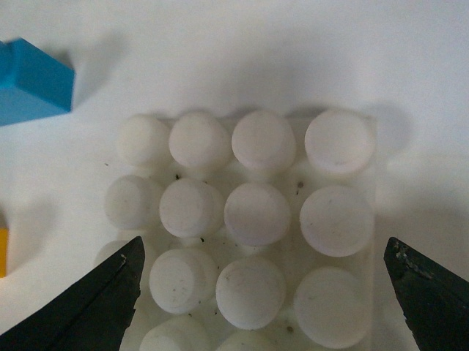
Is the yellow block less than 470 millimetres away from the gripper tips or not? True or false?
true

